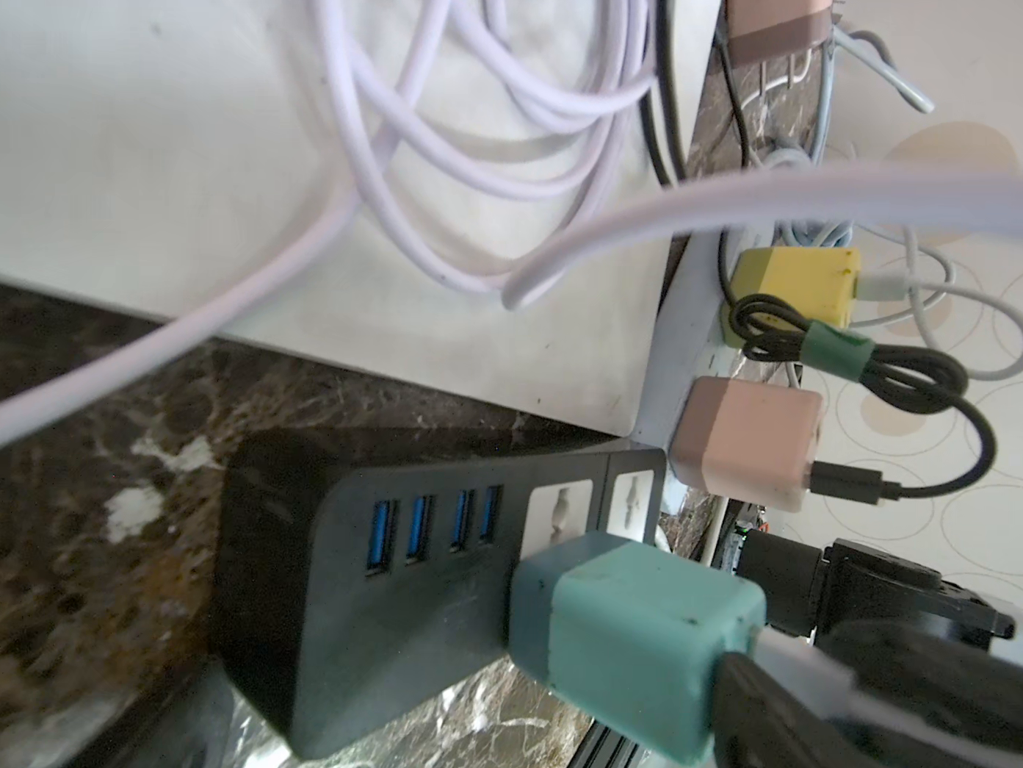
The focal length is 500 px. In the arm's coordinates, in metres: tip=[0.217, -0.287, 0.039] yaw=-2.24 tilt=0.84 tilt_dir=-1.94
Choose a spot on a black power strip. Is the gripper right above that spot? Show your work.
Black power strip: at (373, 610)
Spot straight below the gripper: (426, 653)
Offset right in the image ≈ -0.013 m
Offset up in the image ≈ 0.016 m
Image right, in the arm's axes = (cos(yaw), sin(yaw)) = (cos(-2.24), sin(-2.24)) = (-0.620, -0.784)
Image up, in the arm's axes = (-sin(yaw), cos(yaw)) = (0.784, -0.620)
Move = offset right * image right + offset up * image up = -0.013 * (-0.620, -0.784) + 0.016 * (0.784, -0.620) = (0.021, 0.000) m
New position = tip + move = (0.217, -0.287) + (0.021, 0.000) = (0.238, -0.287) m
Distance to move = sqrt(0.021^2 + 0.000^2) = 0.021 m
Lined up (within 0.02 m)? 0.021 >= 0.02, so no
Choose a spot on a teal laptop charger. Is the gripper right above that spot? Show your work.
Teal laptop charger: at (632, 647)
Spot straight below the gripper: (426, 653)
Offset right in the image ≈ 0.025 m
Offset up in the image ≈ 0.004 m
Image right, in the arm's axes = (cos(yaw), sin(yaw)) = (cos(-2.24), sin(-2.24)) = (-0.620, -0.784)
Image up, in the arm's axes = (-sin(yaw), cos(yaw)) = (0.784, -0.620)
Move = offset right * image right + offset up * image up = 0.025 * (-0.620, -0.784) + 0.004 * (0.784, -0.620) = (-0.012, -0.022) m
New position = tip + move = (0.217, -0.287) + (-0.012, -0.022) = (0.205, -0.309) m
Distance to move = sqrt((-0.012)^2 + (-0.022)^2) = 0.025 m
Lined up (within 0.02 m)? 0.025 >= 0.02, so no
